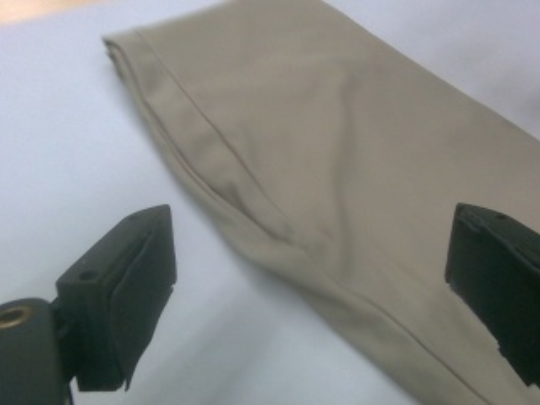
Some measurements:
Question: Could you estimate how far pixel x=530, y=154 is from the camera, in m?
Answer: Approx. 0.221 meters.

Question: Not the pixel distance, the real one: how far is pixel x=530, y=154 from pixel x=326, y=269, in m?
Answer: Approx. 0.159 meters.

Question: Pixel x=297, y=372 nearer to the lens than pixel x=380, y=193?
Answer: Yes.

